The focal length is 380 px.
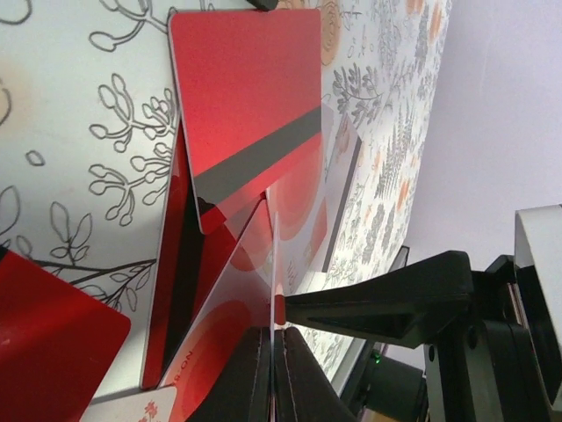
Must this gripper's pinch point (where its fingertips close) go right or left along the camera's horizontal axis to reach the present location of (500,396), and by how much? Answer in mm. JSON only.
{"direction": "right", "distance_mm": 71}

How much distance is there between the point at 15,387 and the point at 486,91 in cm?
65.0

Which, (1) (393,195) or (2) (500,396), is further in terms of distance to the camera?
(1) (393,195)

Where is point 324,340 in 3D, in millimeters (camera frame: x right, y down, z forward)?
(31, 93, 276)

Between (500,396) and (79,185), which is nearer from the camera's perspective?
(79,185)

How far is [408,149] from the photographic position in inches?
17.76

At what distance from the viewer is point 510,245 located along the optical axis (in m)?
0.619

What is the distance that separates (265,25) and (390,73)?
0.190 m

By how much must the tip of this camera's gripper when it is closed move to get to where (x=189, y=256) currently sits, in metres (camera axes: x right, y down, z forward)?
(-0.023, -0.022, 0.008)

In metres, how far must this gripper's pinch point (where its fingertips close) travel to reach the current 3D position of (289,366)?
0.026

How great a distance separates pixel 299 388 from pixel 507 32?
0.640 meters

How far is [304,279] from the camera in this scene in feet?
0.656

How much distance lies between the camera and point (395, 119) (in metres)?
0.334

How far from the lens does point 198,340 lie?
0.115 m

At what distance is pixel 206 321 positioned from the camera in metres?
0.118

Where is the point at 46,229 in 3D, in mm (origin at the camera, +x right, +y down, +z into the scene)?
(-41, 3, 64)

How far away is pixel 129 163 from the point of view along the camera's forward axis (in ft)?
0.254

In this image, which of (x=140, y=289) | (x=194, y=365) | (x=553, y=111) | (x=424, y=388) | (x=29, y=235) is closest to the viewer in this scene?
(x=29, y=235)

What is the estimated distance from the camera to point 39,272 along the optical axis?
63mm

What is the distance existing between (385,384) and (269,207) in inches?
13.97

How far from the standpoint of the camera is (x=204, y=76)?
0.302 ft

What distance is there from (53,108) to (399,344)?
179 millimetres

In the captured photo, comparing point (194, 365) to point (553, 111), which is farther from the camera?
point (553, 111)

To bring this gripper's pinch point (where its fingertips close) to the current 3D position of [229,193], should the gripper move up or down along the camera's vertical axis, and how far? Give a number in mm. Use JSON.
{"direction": "up", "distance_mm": 39}

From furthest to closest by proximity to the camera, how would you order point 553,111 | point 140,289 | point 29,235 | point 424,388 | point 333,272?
point 553,111 > point 424,388 > point 333,272 > point 140,289 > point 29,235

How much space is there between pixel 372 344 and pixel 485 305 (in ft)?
1.051

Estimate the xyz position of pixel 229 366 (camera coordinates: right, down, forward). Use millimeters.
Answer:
(-10, 29, 70)
